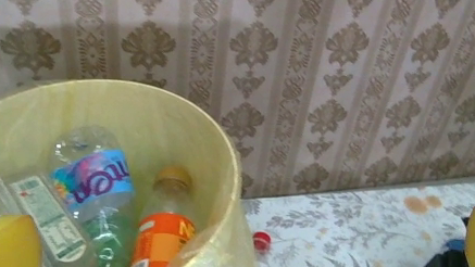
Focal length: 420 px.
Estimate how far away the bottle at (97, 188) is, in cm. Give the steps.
Physical span ≈ 15.0 cm
Edge pixels: (73, 131), (129, 263)
Apparent span = sqrt((129 - 73)^2 + (263 - 131)^2) = 143 px
Distance = focal length * physical span / apparent span = 420 * 15.0 / 143 = 44.1 cm
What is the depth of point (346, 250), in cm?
66.6
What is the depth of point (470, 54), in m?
0.682
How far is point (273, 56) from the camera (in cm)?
60.2
